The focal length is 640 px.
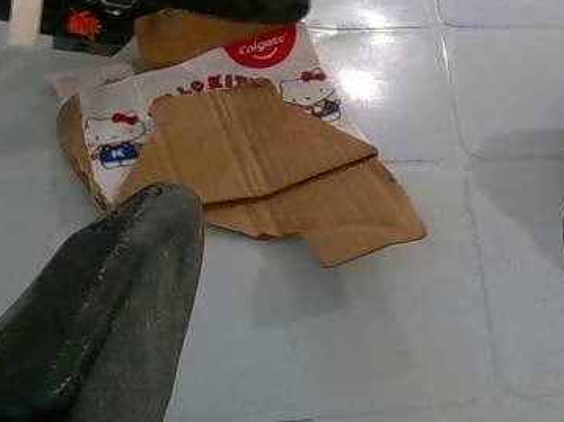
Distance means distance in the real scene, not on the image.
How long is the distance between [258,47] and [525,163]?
0.440ft

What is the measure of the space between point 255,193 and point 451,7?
19.6 cm

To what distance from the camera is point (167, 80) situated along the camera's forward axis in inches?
11.33

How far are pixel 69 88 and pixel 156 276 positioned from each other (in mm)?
231

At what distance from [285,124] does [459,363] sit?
117 mm

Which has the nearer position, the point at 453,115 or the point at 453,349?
the point at 453,349

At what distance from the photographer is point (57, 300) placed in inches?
2.74

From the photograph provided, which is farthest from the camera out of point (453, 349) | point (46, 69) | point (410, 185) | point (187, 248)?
point (46, 69)

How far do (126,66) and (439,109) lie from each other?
5.77 inches

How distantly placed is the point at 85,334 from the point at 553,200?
0.221 metres

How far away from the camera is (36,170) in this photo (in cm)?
25.5

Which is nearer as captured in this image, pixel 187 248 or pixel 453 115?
pixel 187 248

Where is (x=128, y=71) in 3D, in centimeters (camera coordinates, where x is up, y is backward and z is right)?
(6.5, -29.5, -7.0)

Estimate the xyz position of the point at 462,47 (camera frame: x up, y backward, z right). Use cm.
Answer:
(8.6, -32.5, 9.5)

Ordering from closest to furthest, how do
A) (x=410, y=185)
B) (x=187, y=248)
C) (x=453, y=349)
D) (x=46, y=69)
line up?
(x=187, y=248) → (x=453, y=349) → (x=410, y=185) → (x=46, y=69)

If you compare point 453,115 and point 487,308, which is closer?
point 487,308

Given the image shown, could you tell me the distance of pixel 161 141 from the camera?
261mm

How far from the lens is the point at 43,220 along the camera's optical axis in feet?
0.780

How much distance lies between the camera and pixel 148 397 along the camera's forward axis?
0.080 metres

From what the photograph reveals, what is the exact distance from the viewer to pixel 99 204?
9.55 inches

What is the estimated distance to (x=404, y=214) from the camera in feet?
0.767

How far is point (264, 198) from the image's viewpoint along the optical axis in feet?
0.781

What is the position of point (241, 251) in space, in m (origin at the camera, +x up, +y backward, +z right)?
(-0.014, -0.228, -0.014)
